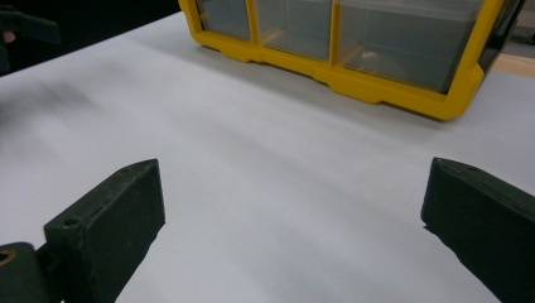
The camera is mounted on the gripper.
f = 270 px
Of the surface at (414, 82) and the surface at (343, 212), the surface at (414, 82) is higher.
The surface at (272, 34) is 4 cm above the table.
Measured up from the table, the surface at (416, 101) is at 2 cm.
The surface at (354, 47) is 5 cm above the table.
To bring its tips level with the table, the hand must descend 9 cm.
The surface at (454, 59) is 6 cm above the table.
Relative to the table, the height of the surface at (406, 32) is 7 cm.
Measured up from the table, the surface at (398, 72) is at 3 cm.
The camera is 17 cm above the table.
